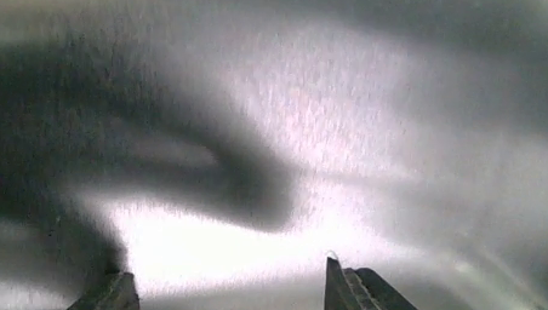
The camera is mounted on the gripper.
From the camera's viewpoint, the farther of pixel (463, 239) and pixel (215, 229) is pixel (463, 239).
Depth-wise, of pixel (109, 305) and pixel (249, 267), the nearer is pixel (109, 305).
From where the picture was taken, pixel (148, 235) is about 10 cm away.
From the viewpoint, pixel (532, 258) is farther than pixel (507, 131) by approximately 3 cm.
